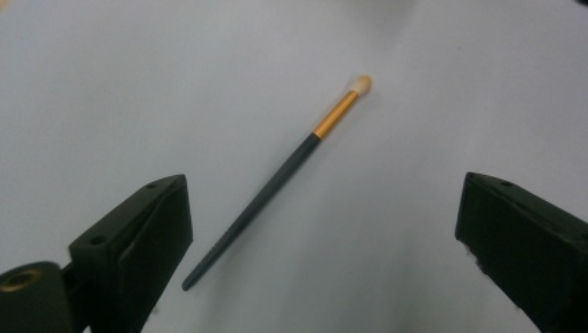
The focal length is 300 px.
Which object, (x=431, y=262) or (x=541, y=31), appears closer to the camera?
(x=431, y=262)

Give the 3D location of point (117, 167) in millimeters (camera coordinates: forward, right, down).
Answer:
(171, -101, 0)

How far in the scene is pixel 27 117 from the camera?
0.569 feet

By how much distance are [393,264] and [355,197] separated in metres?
0.042

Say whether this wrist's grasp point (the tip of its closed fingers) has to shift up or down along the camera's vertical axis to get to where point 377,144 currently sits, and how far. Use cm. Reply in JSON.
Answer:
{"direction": "up", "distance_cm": 2.0}

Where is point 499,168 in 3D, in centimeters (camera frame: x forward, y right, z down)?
(17.8, 12.3, 0.1)

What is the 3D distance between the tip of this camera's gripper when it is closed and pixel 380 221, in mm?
73

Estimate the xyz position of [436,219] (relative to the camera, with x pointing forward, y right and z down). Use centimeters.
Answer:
(17.2, 8.1, 3.0)

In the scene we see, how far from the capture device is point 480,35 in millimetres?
193

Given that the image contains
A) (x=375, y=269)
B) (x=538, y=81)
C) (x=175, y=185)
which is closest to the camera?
(x=175, y=185)

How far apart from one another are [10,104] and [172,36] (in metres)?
0.101

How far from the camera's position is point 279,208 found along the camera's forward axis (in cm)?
17.0

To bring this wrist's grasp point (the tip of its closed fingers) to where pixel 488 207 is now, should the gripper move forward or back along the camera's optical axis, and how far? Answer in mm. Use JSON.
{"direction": "back", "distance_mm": 34}

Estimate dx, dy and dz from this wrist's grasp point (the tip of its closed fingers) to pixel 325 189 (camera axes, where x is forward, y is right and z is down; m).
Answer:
(0.059, 0.008, 0.005)

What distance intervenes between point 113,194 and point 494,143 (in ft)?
0.739

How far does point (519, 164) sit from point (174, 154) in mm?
204

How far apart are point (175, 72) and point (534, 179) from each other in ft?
0.737

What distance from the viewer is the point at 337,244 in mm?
168

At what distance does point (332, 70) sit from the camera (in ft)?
0.609

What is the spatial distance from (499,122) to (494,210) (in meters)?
0.134

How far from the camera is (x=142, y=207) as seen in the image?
0.235 feet

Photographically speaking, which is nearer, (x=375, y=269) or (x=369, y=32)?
(x=375, y=269)

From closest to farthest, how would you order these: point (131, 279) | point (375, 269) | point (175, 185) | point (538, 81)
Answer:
point (131, 279), point (175, 185), point (375, 269), point (538, 81)

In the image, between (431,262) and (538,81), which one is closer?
(431,262)

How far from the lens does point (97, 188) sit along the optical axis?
0.168m

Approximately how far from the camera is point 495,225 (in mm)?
78

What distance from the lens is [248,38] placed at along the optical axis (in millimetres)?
187
